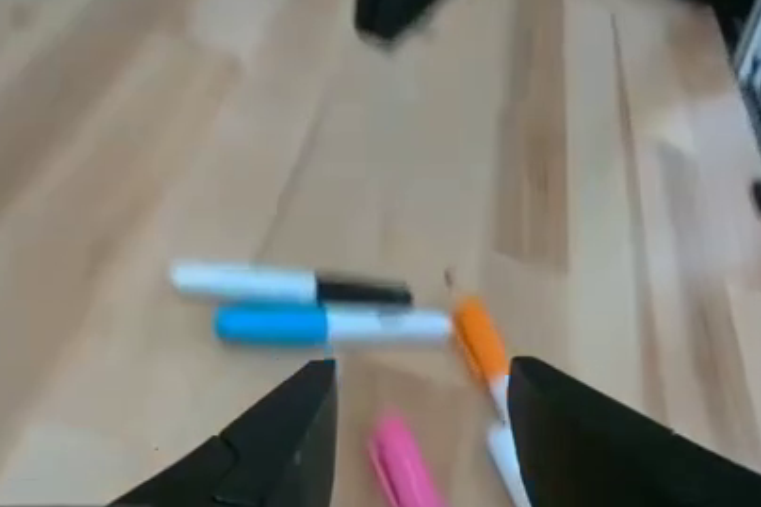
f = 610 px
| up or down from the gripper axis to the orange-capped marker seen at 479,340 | down |
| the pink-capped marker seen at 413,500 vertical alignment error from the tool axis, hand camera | 7.2cm down |
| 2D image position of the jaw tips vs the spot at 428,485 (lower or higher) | higher |
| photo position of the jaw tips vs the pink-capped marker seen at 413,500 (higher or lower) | higher |
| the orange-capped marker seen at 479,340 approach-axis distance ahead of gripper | 11.5cm |
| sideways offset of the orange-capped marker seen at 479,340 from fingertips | 3.0cm right |
